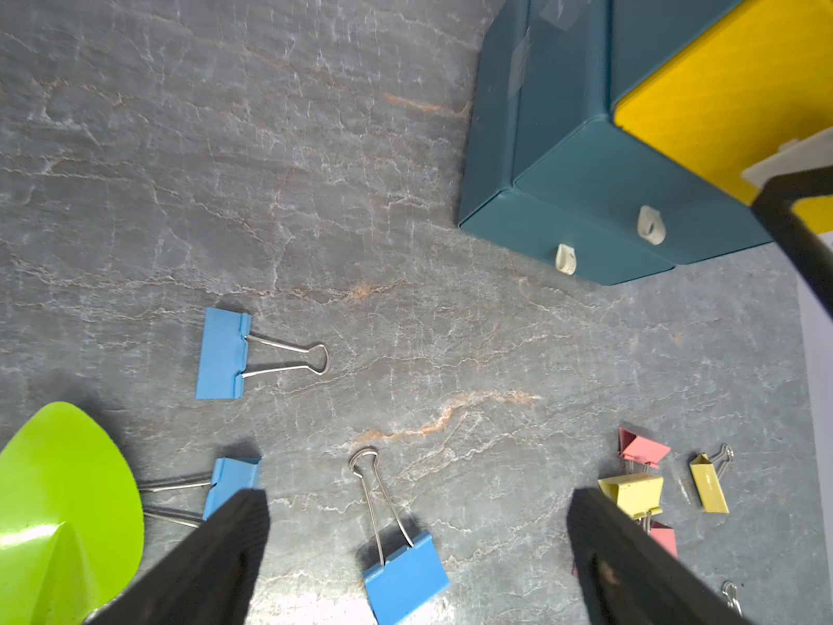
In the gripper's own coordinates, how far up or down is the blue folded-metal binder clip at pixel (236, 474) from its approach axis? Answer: Down by 0.088 m.
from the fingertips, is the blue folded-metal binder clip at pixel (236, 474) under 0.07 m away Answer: No.
